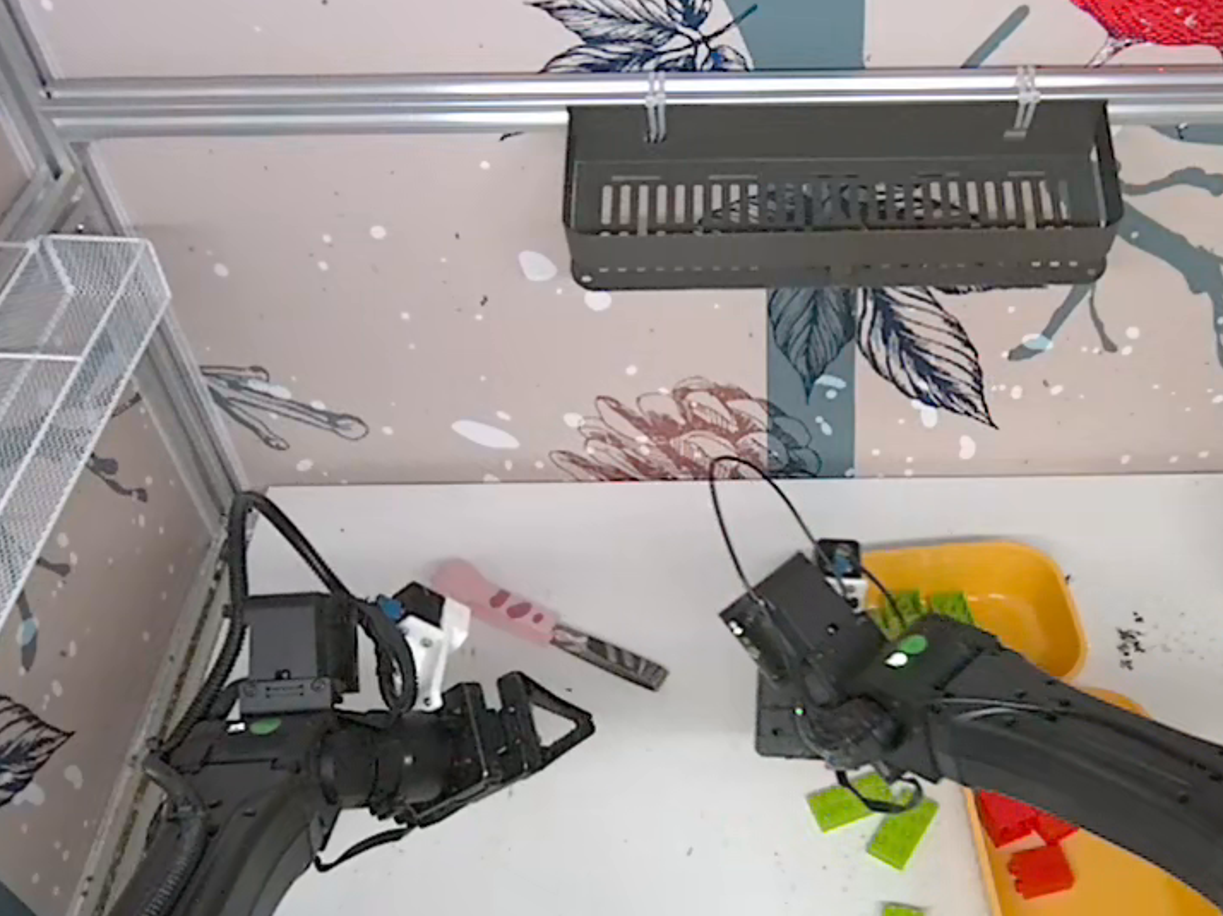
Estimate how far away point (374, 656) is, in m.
0.797
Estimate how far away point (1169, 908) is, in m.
0.950
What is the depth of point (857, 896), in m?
0.970
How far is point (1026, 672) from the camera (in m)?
0.641
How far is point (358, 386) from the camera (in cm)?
120.6
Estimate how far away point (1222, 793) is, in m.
0.548
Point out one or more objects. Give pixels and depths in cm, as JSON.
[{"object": "red brick", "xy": [1035, 875], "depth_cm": 96.6}]
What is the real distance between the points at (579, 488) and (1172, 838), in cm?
84.6
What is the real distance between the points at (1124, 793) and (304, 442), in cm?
95.5
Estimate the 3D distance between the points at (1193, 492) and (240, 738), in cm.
95.5
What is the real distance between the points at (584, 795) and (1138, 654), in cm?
50.6
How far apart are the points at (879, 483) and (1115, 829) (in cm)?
72.9
